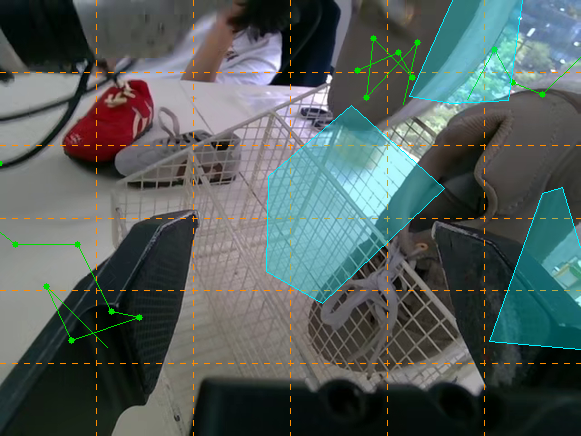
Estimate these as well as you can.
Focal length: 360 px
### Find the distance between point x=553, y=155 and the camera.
Around 141mm

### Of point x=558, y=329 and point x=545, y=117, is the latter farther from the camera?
Yes

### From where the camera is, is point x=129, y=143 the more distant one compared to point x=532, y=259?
Yes

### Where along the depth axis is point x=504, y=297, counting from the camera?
Around 69mm

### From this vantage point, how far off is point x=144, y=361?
Around 66mm

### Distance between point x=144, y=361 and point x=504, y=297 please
Around 70mm

